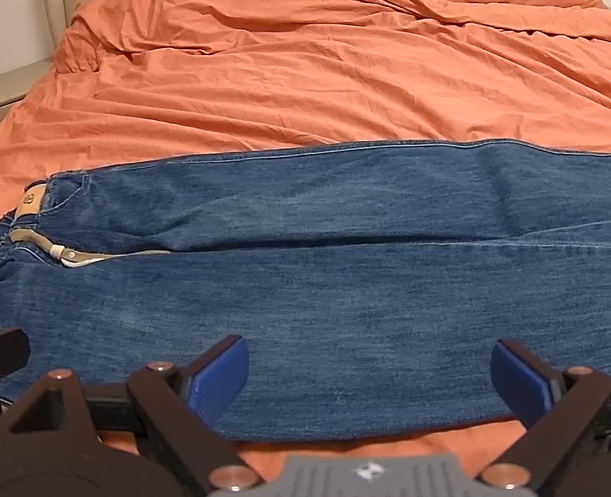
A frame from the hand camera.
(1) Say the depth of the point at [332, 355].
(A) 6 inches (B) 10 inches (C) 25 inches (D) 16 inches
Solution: D
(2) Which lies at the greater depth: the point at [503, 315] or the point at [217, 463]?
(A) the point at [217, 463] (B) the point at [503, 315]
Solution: B
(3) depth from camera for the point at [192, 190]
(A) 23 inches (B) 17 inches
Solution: A
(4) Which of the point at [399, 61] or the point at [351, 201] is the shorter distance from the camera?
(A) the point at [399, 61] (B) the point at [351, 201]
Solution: B
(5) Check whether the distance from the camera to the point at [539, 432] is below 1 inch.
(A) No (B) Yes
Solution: A
